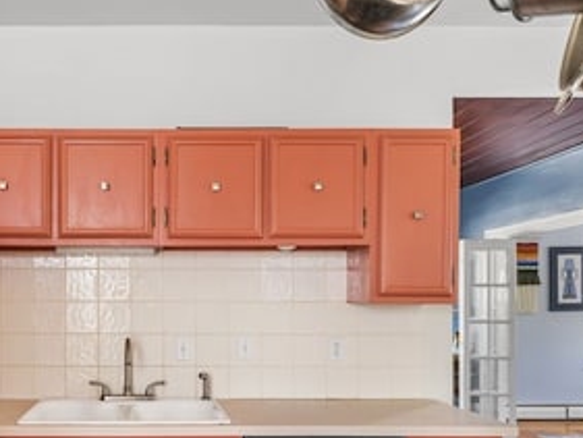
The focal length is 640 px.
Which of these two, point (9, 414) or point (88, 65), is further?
point (88, 65)

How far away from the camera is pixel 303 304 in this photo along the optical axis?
2973mm

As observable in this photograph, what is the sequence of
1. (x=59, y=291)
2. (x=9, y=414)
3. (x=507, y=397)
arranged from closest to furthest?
(x=9, y=414) → (x=59, y=291) → (x=507, y=397)

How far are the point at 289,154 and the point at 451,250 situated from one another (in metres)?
0.79

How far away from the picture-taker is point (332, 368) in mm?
2958

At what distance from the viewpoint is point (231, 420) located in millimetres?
2320

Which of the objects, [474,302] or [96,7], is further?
[474,302]

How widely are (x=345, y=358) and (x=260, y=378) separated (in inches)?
15.7

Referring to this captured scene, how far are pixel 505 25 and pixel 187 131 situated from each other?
5.14 feet

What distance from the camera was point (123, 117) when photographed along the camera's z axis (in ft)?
9.45

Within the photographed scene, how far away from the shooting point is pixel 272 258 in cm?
297

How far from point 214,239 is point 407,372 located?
1.11 meters

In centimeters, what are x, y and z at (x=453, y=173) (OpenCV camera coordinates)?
(64, -17, 292)

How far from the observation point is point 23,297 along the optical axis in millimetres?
2683

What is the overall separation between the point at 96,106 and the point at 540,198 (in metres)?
4.25

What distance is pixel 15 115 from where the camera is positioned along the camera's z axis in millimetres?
2776

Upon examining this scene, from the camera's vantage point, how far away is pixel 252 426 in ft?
7.39

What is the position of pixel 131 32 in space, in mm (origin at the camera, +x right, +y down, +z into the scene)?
(-735, -845, 2934)

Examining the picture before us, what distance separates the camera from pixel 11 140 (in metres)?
2.50

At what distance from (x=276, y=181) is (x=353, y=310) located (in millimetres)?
732

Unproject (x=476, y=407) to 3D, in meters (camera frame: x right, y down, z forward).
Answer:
(1.46, 1.56, 5.50)

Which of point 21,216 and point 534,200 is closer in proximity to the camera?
point 21,216

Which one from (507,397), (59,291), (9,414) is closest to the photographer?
(9,414)
